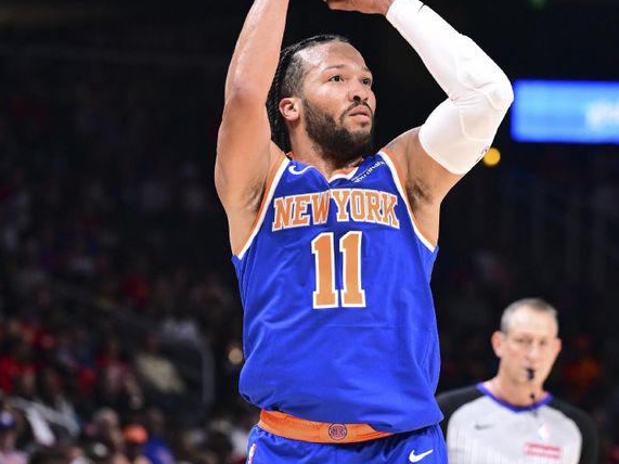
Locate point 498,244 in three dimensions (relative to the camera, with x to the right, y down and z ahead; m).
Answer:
(2.56, 0.17, 41.16)

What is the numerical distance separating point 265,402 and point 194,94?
3208 centimetres

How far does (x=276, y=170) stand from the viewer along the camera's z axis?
8582 millimetres

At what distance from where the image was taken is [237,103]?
26.9ft

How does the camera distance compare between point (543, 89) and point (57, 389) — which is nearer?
point (57, 389)

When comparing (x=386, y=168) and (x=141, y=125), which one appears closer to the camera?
(x=386, y=168)

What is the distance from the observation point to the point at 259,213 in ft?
28.1

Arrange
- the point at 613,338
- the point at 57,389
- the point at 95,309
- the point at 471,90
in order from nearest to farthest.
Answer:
the point at 471,90 < the point at 57,389 < the point at 95,309 < the point at 613,338

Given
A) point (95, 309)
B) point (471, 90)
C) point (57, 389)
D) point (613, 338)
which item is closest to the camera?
point (471, 90)

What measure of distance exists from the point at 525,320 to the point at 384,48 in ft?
99.1

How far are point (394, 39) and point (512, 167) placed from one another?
277 centimetres

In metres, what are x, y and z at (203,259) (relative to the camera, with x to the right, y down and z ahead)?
(-1.31, 0.34, 37.36)

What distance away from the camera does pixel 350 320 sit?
27.0ft

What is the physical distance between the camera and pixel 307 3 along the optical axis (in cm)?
3963

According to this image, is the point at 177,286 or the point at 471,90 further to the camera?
the point at 177,286

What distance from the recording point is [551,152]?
1697 inches

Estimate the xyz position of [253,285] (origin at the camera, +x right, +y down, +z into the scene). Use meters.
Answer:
(-0.16, 0.15, 8.55)

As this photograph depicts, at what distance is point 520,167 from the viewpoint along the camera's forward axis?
4257cm

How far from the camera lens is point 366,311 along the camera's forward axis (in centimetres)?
825

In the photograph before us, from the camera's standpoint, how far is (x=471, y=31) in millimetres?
40692

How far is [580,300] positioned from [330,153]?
29078 mm

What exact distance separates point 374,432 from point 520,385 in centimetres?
509

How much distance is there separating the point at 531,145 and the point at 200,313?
37.1 ft
